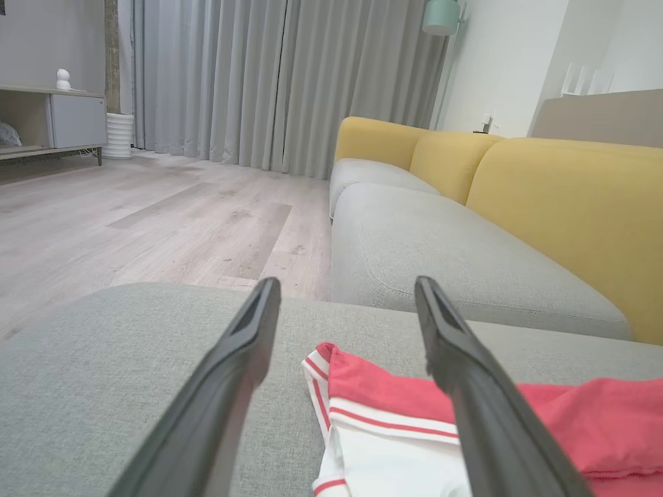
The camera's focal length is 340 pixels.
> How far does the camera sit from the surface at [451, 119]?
286 cm
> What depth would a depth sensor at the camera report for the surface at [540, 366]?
33 cm
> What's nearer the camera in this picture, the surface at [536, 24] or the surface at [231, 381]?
The surface at [231, 381]
